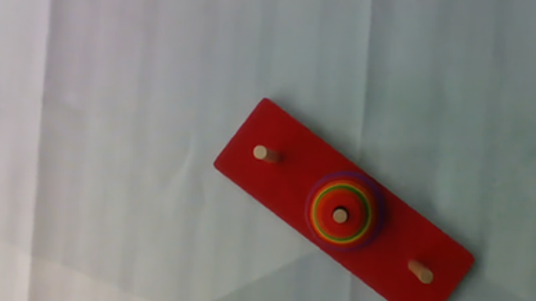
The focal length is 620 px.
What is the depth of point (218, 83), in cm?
42.7
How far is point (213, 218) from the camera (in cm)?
42.5
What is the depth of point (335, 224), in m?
0.367
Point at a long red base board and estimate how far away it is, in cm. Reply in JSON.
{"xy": [280, 182], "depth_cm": 41.6}
